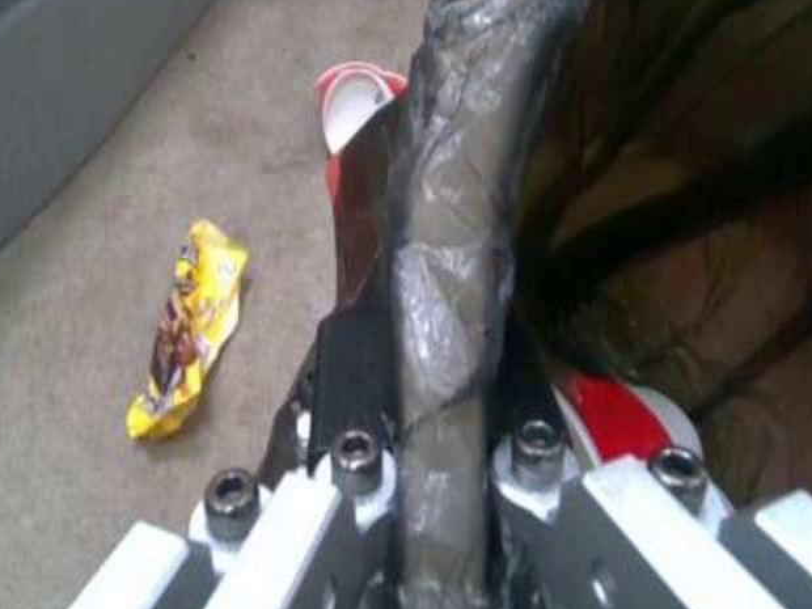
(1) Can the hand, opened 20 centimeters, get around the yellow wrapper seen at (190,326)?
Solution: yes
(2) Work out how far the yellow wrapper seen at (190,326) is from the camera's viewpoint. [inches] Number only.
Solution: 24.4
